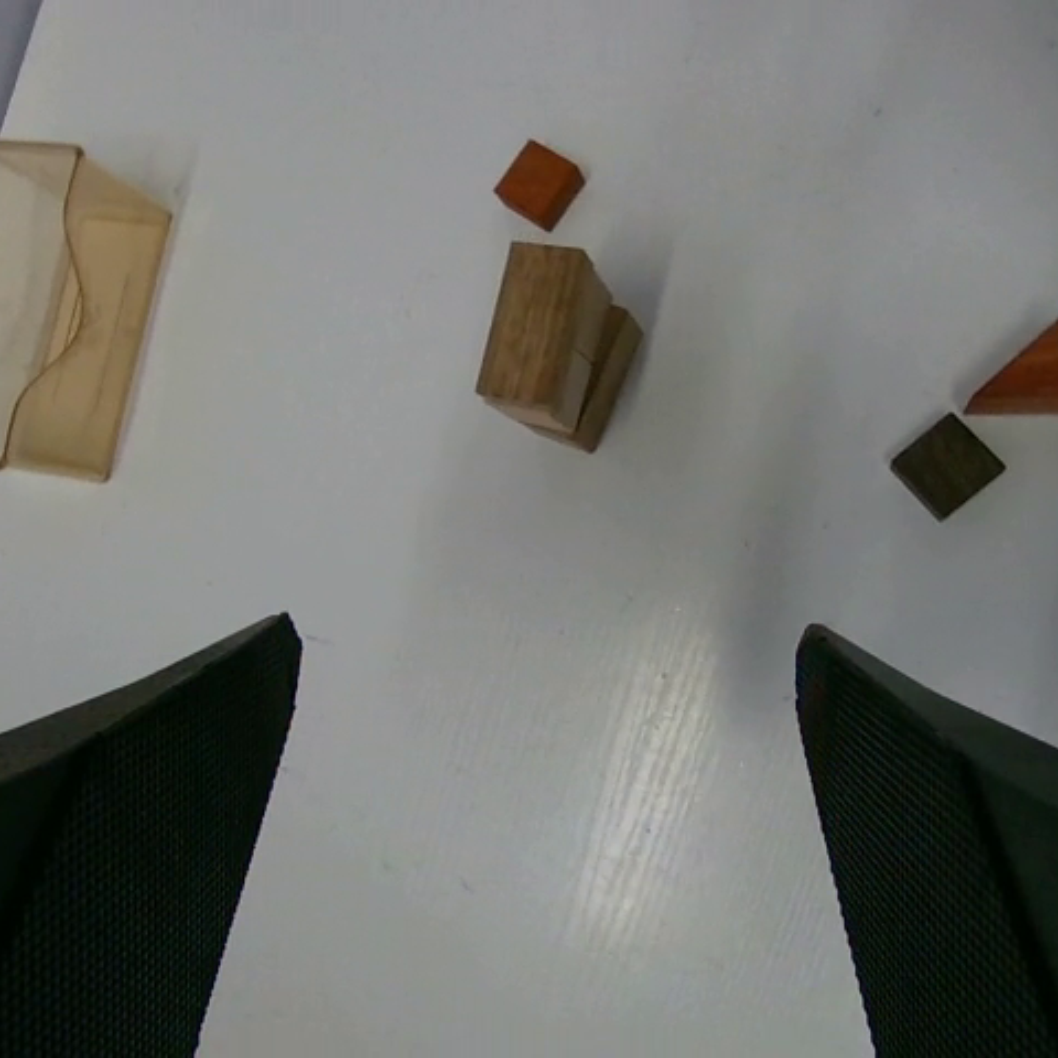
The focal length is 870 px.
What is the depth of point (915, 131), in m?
0.357
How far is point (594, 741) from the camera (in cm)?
37.0
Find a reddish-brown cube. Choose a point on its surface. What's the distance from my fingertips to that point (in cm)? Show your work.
Where the fingertips would meet: pixel (542, 637), depth ≈ 14.9 cm
Reddish-brown cube: pixel (543, 181), depth ≈ 38.9 cm
Forward = object depth − fingertip depth = 38.9 − 14.9 = 24.0 cm
Right of the fingertips ≈ -0.9 cm
Down from the fingertips ≈ -17.7 cm
Straight-line distance = √(forward² + right² + down²) = √(24.0² + (-0.9)² + (-17.7)²) = 29.8 cm
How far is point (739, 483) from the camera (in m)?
0.363
